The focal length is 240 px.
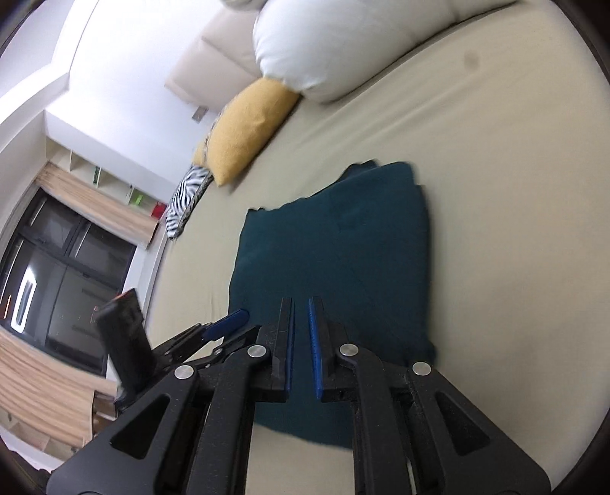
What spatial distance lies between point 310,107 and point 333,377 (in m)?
0.638

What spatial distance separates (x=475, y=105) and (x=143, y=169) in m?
2.587

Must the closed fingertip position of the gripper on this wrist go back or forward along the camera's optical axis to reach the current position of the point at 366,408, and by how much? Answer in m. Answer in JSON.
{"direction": "back", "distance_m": 0.078}

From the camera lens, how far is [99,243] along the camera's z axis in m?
2.174

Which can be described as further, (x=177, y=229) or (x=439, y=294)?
(x=177, y=229)

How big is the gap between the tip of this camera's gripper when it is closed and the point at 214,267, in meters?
0.466

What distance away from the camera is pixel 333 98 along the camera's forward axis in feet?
1.361

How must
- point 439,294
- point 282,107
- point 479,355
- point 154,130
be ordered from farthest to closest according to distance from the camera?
point 154,130 > point 282,107 > point 439,294 > point 479,355

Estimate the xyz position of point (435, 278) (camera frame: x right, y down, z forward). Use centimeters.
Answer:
(12.4, 3.1, 19.1)

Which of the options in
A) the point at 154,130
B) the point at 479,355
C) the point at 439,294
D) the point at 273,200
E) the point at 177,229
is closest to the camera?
the point at 479,355

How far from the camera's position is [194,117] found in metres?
2.010

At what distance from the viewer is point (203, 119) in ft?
6.767

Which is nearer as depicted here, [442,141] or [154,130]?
[442,141]

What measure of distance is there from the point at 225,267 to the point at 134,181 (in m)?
2.372

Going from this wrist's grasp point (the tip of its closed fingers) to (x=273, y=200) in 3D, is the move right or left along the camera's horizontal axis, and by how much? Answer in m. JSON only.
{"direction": "left", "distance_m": 0.054}

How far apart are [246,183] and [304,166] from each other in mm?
239

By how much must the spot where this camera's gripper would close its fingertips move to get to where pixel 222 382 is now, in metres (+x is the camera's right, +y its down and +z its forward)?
(-0.025, 0.006, -0.068)

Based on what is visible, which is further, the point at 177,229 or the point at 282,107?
the point at 177,229

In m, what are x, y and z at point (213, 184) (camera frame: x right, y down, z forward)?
(-0.350, -0.244, 0.887)

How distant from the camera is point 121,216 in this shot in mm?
2235

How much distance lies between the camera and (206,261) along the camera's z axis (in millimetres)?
598

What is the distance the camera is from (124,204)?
7.447 ft

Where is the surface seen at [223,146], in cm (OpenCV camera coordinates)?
(-22.7, -29.5, 63.6)

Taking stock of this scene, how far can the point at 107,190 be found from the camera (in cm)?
216.3

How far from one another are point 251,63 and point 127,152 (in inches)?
59.86

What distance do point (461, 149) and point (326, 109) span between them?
360 millimetres

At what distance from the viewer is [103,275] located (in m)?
2.116
